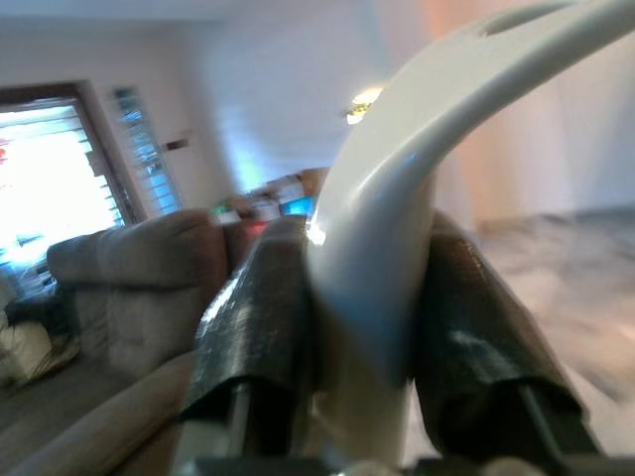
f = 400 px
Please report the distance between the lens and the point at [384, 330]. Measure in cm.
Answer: approximately 7 cm
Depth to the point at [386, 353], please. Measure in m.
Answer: approximately 0.07 m
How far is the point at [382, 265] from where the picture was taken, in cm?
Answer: approximately 6 cm
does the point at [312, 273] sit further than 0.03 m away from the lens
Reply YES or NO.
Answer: YES
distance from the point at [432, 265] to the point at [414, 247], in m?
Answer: approximately 0.01 m
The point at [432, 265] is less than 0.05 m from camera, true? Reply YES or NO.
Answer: NO
